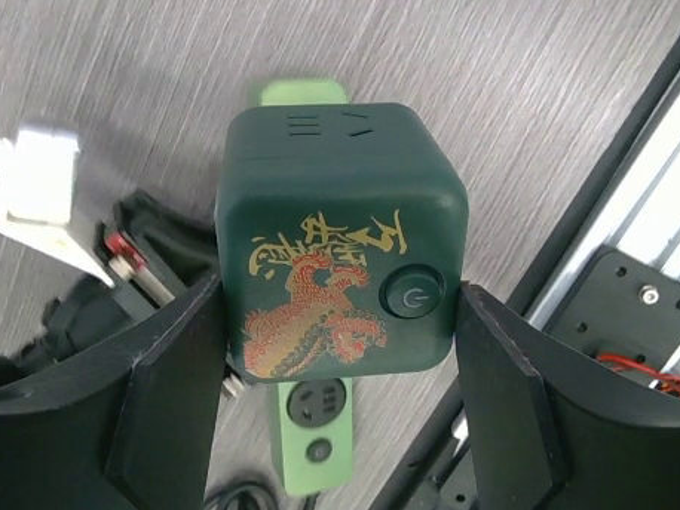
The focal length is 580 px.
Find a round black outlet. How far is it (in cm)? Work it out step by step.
Pixel: (316, 402)
Edge pixels: (287, 403), (345, 403)
Size in pixels = 345 - 287 = 58 px
Actual size ~ 3.4 cm
Depth = focal length * actual size / size in pixels = 580 * 3.4 / 58 = 34.0 cm
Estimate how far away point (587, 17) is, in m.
0.307
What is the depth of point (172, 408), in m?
0.093
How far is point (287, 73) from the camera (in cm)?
33.1
